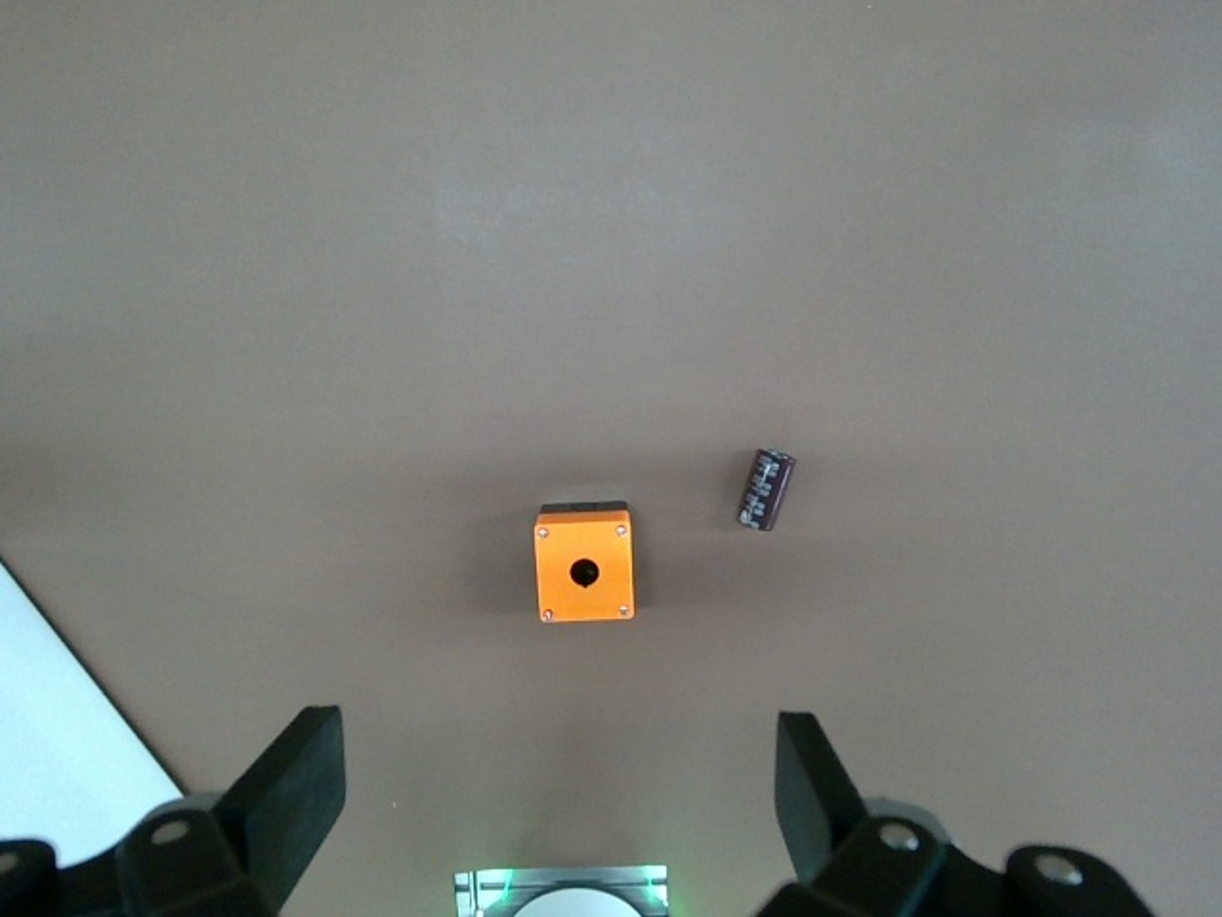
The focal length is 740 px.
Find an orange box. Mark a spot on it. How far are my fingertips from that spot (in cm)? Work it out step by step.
Where the fingertips would meet: pixel (567, 730), depth ≈ 16.4 cm
Orange box: pixel (583, 539), depth ≈ 55.3 cm
Ahead = object depth − fingertip depth = 55.3 − 16.4 = 38.9 cm
Right of the fingertips ≈ -1.3 cm
Down from the fingertips ≈ -0.1 cm
Straight-line distance = √(ahead² + right² + down²) = √(38.9² + (-1.3)² + (-0.1)²) = 38.9 cm
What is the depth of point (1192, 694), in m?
0.65
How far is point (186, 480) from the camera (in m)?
0.60
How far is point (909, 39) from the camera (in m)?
0.54
